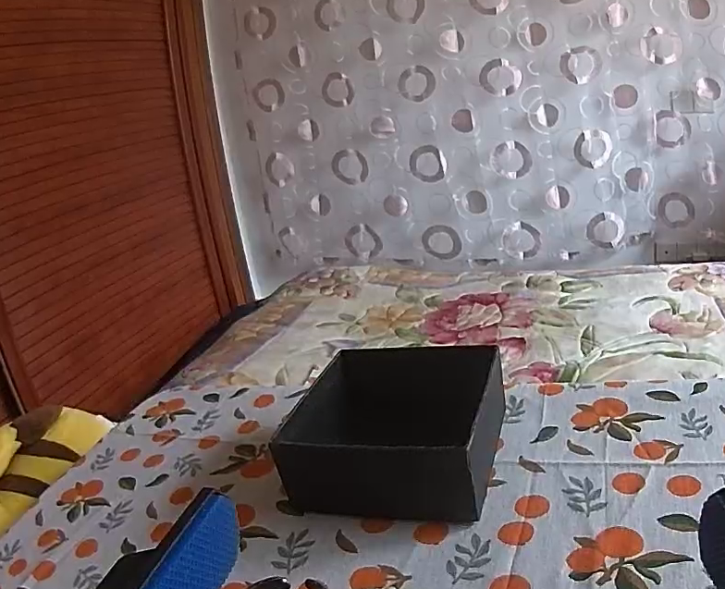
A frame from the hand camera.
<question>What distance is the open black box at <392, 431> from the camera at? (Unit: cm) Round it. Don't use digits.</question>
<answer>Forty-three centimetres</answer>
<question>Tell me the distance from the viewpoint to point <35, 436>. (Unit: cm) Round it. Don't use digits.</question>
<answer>Sixty-four centimetres</answer>
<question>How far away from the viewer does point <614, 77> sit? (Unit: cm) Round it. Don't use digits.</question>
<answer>One hundred eighty-four centimetres</answer>
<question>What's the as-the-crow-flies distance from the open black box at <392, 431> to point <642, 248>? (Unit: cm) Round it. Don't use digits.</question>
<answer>One hundred ninety-four centimetres</answer>
